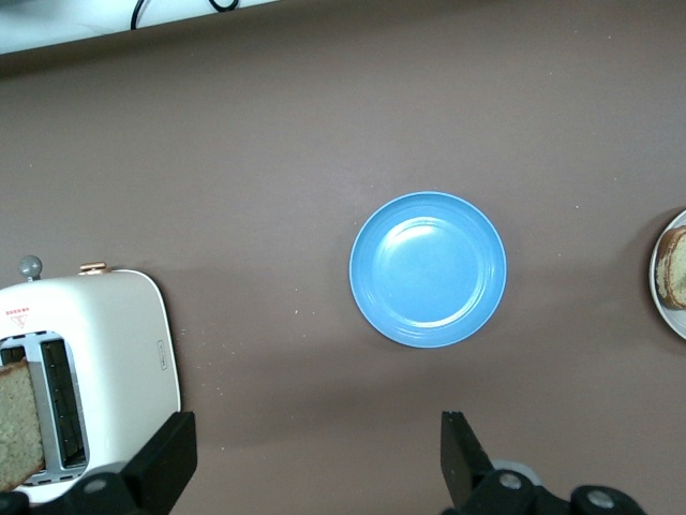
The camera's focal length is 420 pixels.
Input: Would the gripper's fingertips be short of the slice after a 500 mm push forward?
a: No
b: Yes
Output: a: No
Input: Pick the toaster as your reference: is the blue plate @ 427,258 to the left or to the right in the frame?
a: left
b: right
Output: b: right
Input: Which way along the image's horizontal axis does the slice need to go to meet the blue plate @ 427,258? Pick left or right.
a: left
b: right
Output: b: right
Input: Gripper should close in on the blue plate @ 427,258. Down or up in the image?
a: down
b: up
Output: b: up
